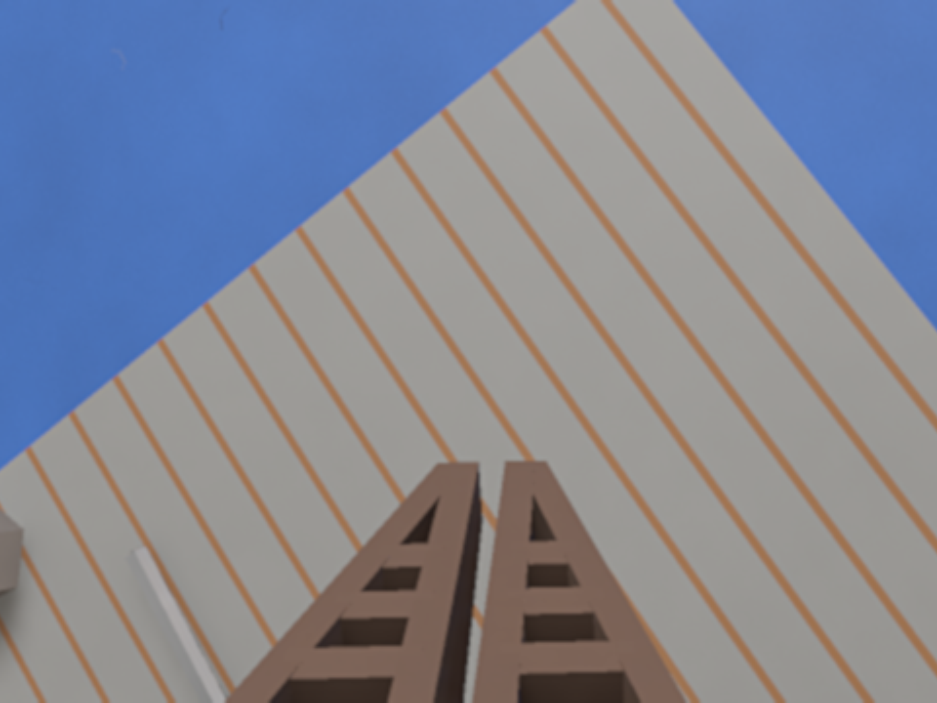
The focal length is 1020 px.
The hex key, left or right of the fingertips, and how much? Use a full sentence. For the fingers to line up with the hex key, the hand should shift 8.9 centimeters left.
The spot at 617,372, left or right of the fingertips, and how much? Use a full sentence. For the fingers to line up with the spot at 617,372, the hand should shift 1.9 centimeters right.
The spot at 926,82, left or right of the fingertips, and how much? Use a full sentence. For the fingers to line up with the spot at 926,82, the hand should shift 8.8 centimeters right.
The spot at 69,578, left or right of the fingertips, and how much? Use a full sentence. For the fingers to line up with the spot at 69,578, the hand should shift 12.1 centimeters left.
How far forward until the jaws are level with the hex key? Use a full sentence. Along the tool axis, the hex key sits beyond the tool tip by 9.7 centimeters.
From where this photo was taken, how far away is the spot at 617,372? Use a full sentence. From the lens, the spot at 617,372 is about 23.4 centimeters away.
